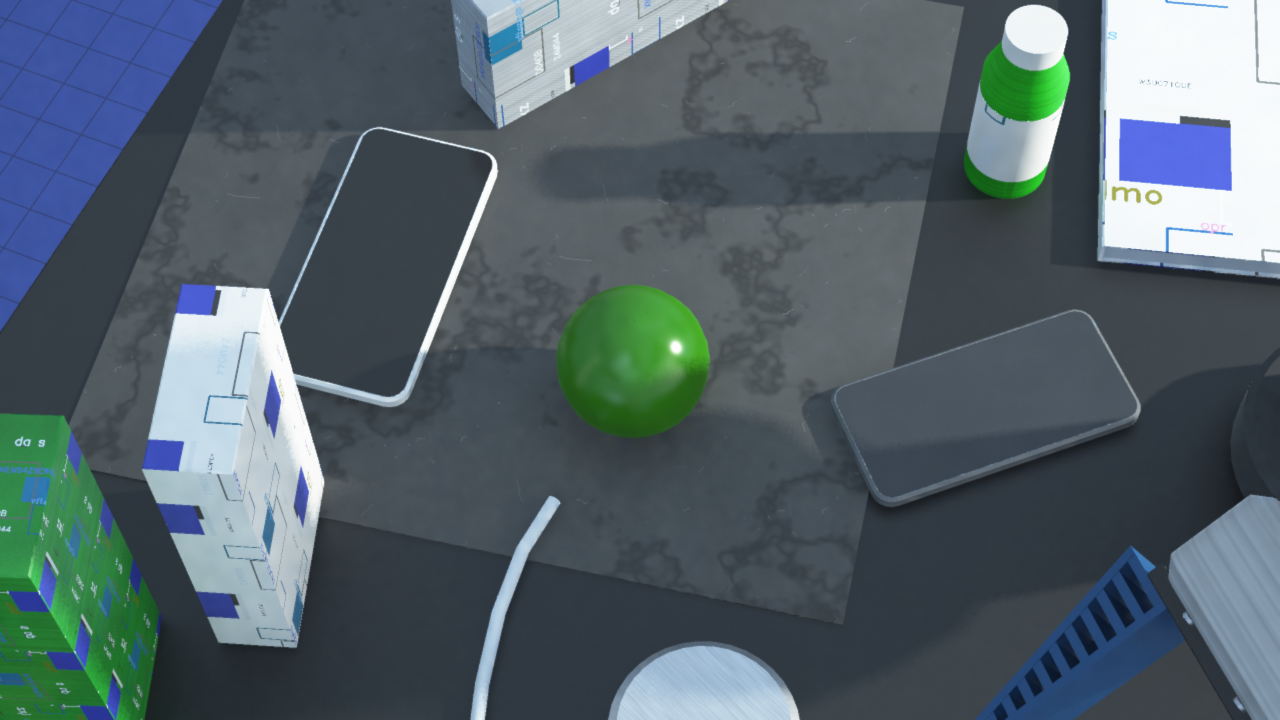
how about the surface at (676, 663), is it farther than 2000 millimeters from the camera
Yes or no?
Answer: no
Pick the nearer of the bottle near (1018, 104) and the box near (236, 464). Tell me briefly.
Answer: The box is nearer the lens.
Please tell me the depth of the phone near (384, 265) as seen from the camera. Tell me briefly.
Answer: The depth is 1100 millimeters.
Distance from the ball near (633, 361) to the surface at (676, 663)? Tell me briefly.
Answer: roughly 141 millimeters
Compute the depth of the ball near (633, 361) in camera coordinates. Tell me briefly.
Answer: It's roughly 1000 millimeters from the lens.
